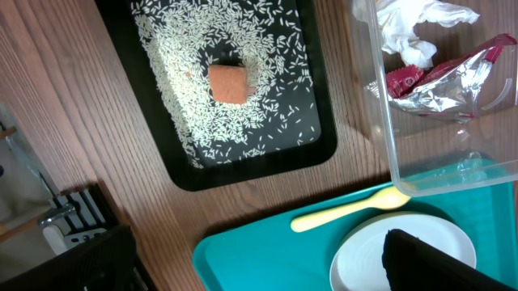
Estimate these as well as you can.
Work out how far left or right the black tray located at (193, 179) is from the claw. 80 millimetres to the left
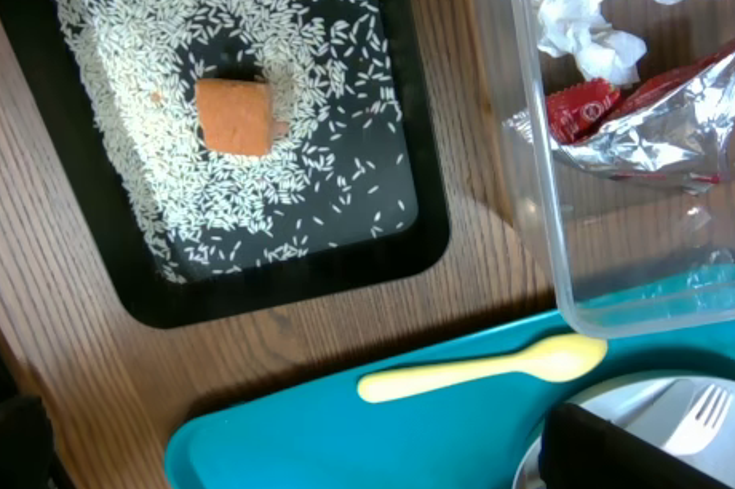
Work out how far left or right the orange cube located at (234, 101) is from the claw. 32 millimetres to the left
